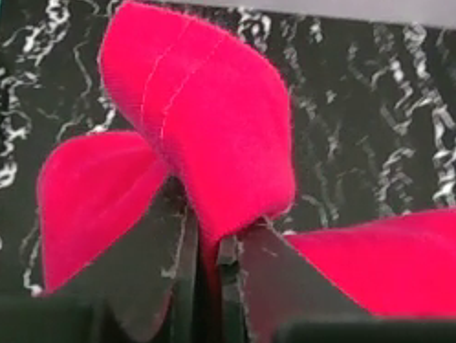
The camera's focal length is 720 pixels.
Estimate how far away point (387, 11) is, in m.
0.918
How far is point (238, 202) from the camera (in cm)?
11.7
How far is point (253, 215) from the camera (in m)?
0.116
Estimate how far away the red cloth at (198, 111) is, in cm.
14.0
